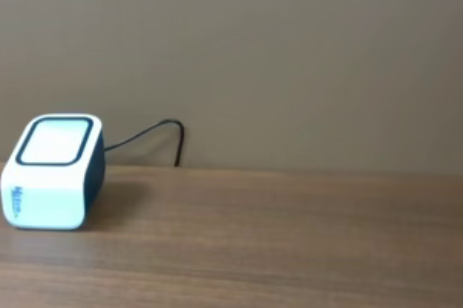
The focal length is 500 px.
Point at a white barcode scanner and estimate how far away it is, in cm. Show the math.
Pixel: (54, 172)
Opposite edges: (3, 171), (105, 171)
Apparent size = 105 - 3 = 102 px
Actual size ≈ 10.5 cm
Distance from the camera = focal length * actual size / apparent size = 500 * 10.5 / 102 = 51.5 cm
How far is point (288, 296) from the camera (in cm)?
40.2
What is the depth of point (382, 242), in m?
0.466
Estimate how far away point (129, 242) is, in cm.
48.8
